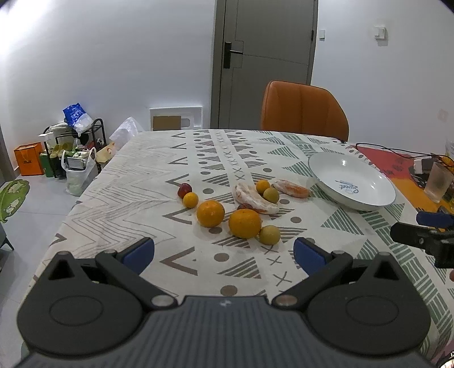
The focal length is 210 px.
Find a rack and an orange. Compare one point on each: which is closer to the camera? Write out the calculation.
Rack: at (98, 124), depth ≈ 159.2 cm
Orange: at (210, 212), depth ≈ 27.5 cm
Compare the depths: 27.5 < 159.2
Closer: orange
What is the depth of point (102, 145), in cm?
167.4
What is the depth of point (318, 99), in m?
0.87
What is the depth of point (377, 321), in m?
0.04
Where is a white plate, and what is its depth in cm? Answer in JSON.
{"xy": [347, 179], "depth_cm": 41.5}
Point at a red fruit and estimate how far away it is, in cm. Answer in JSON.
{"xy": [185, 188], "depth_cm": 33.2}
